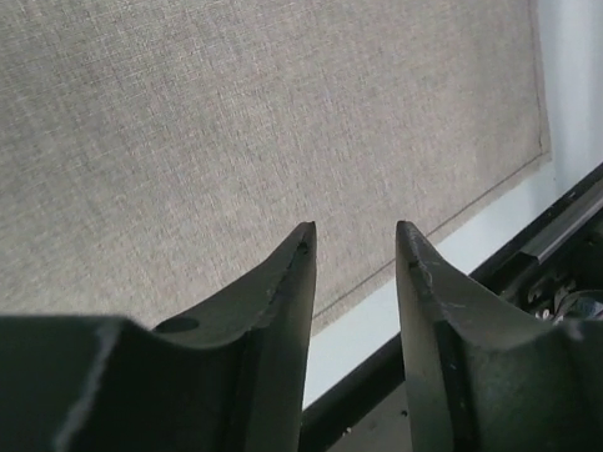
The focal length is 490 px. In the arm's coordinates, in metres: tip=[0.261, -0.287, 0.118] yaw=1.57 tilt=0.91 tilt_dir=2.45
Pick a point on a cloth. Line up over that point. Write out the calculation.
Cloth: pixel (244, 59)
Going straight down, the gripper lands at: (215, 168)
Error right in the image ~ 0.017 m
Error up in the image ~ 0.050 m
Image right, in the arm's axes = (cos(yaw), sin(yaw)) = (cos(1.57), sin(1.57)) = (0.001, 1.000)
Image up, in the arm's axes = (-sin(yaw), cos(yaw)) = (-1.000, 0.001)
Move = error right * image right + error up * image up = 0.017 * (0.001, 1.000) + 0.050 * (-1.000, 0.001) = (-0.050, 0.017) m
Target = tip + move = (0.261, -0.287) + (-0.050, 0.017) = (0.211, -0.270) m
Distance to move = sqrt((-0.050)**2 + 0.017**2) = 0.053 m
Already lined up (within 0.02 m)? 0.053 >= 0.02, so no
